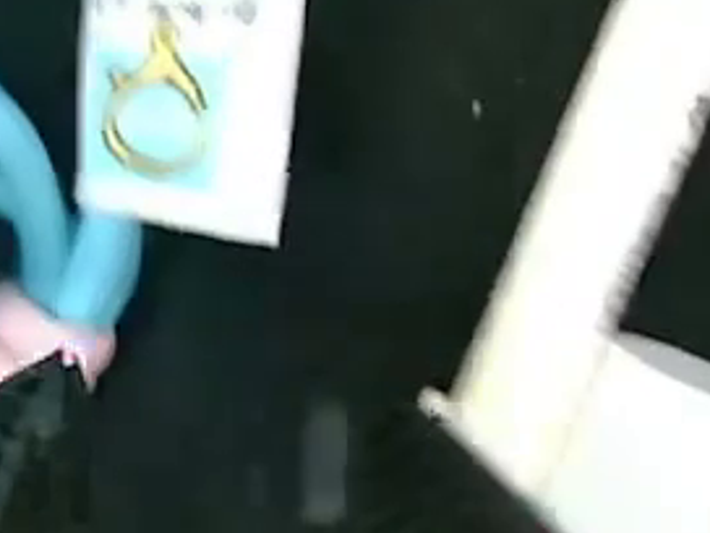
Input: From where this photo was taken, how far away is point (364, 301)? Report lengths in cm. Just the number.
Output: 14.4
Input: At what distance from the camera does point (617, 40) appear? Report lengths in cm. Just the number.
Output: 13.2
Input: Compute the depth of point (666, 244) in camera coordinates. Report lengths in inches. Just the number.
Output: 5.7
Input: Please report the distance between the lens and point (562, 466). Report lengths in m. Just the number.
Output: 0.135
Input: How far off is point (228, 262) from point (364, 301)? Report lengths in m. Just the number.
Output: 0.017
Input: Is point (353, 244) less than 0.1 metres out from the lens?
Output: No.
